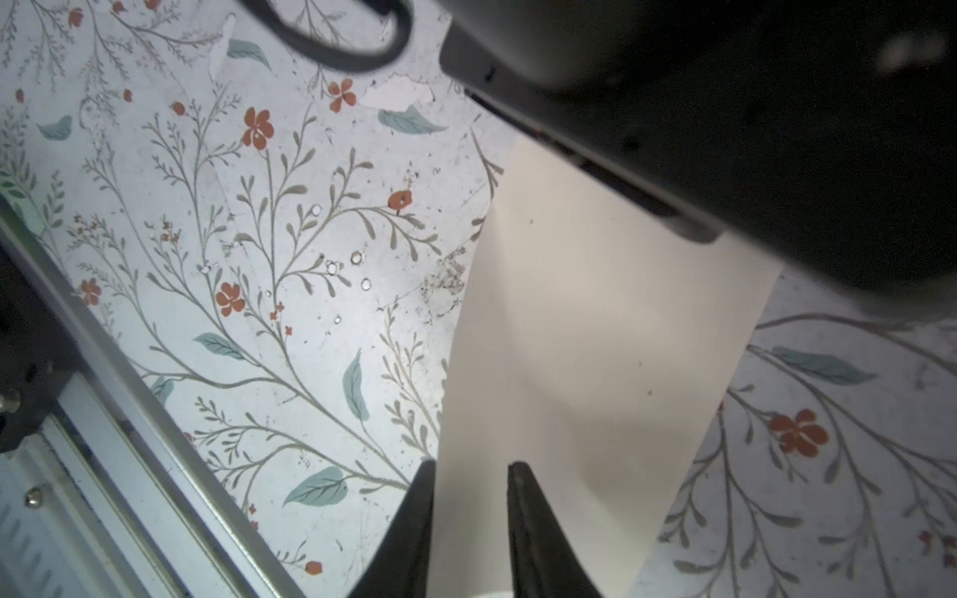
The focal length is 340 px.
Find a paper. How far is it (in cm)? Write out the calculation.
Position in the image: (586, 387)
Edges: (451, 355), (689, 464)
Size in the image = √((689 - 451)² + (464 - 355)²) = 262 px
Real size ≈ 9.3 cm
Depth = focal length · real size / size in the image = 340 · 9.3 / 262 = 12.1 cm
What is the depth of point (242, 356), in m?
0.159
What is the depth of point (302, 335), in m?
0.152
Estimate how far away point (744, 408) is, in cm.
11.4
